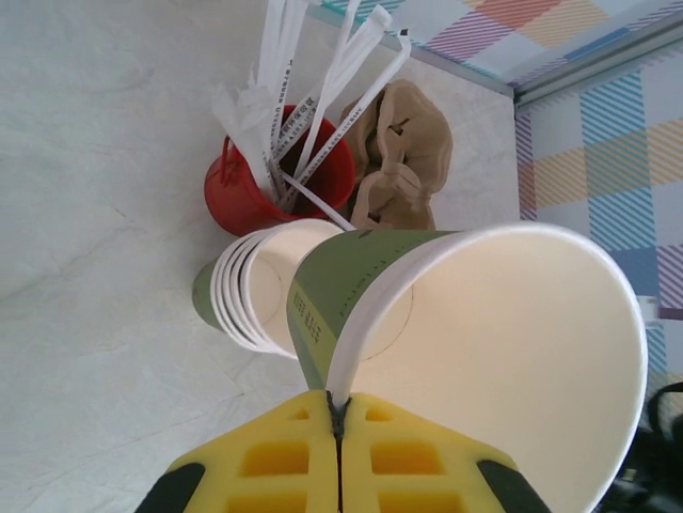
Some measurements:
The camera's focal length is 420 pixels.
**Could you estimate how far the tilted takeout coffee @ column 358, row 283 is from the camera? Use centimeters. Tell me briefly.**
From the lens, the tilted takeout coffee @ column 358, row 283 is about 10.1cm away.

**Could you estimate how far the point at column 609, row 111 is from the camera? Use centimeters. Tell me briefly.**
From the lens, the point at column 609, row 111 is about 65.2cm away.

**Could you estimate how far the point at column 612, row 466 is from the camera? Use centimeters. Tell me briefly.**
From the lens, the point at column 612, row 466 is about 11.2cm away.

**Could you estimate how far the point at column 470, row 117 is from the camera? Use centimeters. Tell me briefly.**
From the lens, the point at column 470, row 117 is about 64.1cm away.

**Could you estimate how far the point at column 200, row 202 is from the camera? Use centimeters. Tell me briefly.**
From the lens, the point at column 200, row 202 is about 40.0cm away.

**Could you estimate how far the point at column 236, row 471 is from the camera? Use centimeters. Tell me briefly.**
From the lens, the point at column 236, row 471 is about 6.2cm away.

